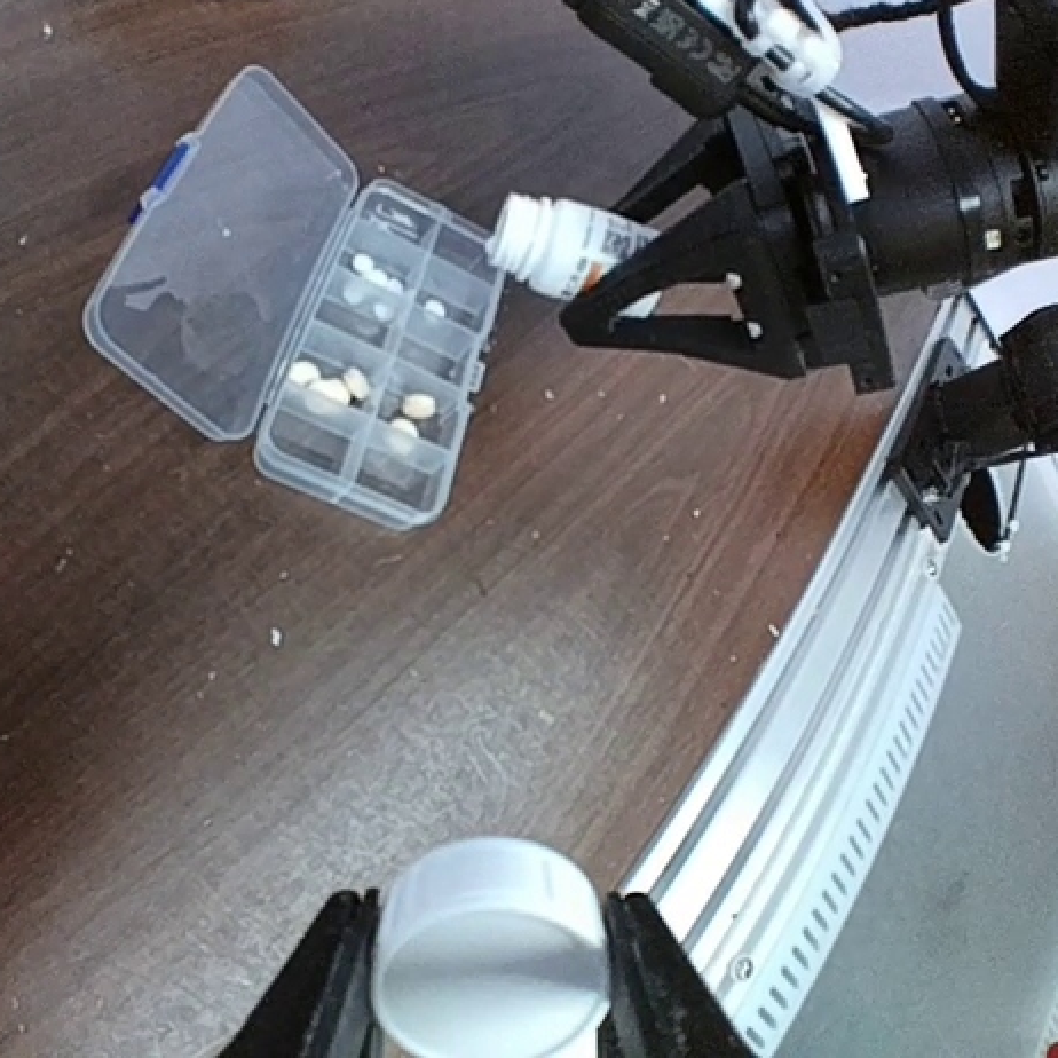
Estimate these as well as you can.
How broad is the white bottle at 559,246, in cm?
4.0 cm.
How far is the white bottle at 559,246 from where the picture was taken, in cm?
23.2 cm.
